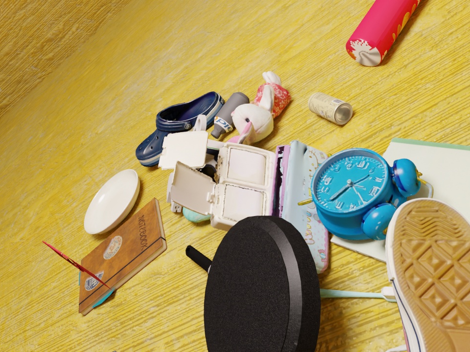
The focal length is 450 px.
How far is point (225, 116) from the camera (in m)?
0.932
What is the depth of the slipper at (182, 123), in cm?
105.7
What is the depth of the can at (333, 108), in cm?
76.1
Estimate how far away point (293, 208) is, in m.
0.616
